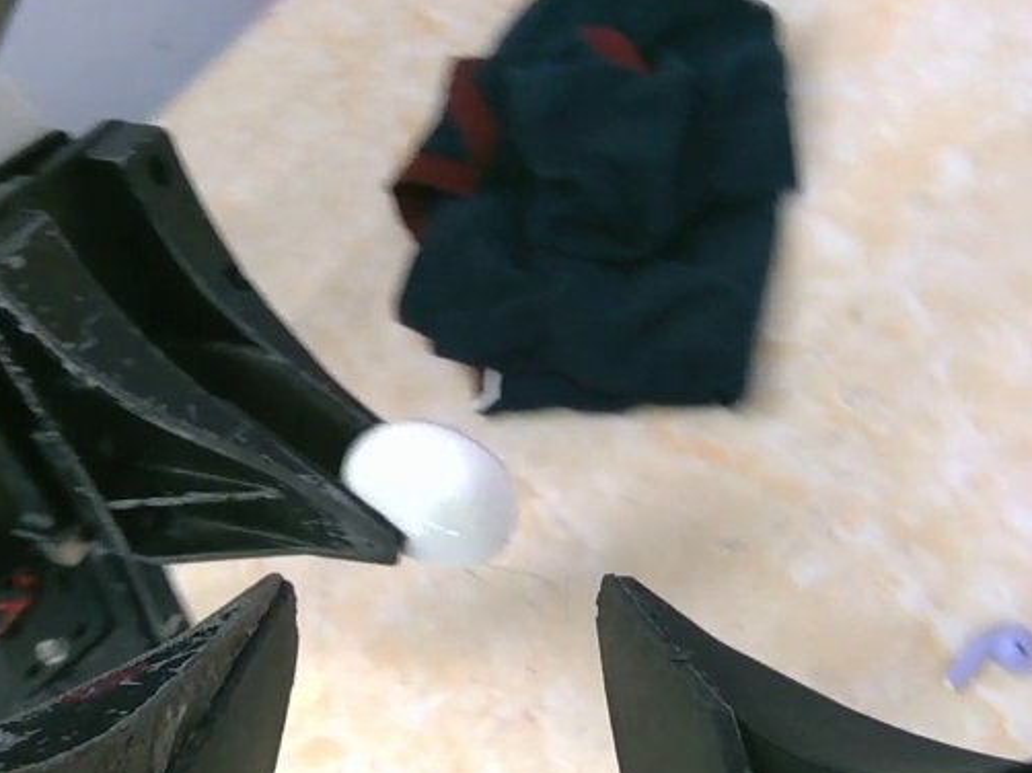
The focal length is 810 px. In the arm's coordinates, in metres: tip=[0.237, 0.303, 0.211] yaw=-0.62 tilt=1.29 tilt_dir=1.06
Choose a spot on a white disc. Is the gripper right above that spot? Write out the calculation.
White disc: pixel (420, 473)
Going straight down, the gripper lands at: (638, 712)
Gap right in the image ≈ -0.025 m
Gap up in the image ≈ 0.044 m
Image right, in the arm's axes = (cos(yaw), sin(yaw)) = (cos(-0.62), sin(-0.62)) = (0.814, -0.581)
Image up, in the arm's axes = (-sin(yaw), cos(yaw)) = (0.581, 0.814)
Move = gap right * image right + gap up * image up = -0.025 * (0.814, -0.581) + 0.044 * (0.581, 0.814) = (0.005, 0.050) m
Target = tip + move = (0.237, 0.303) + (0.005, 0.050) = (0.242, 0.353) m
Distance to move = sqrt(0.005^2 + 0.050^2) = 0.050 m
Lined up (within 0.02 m)? 0.050 >= 0.02, so no
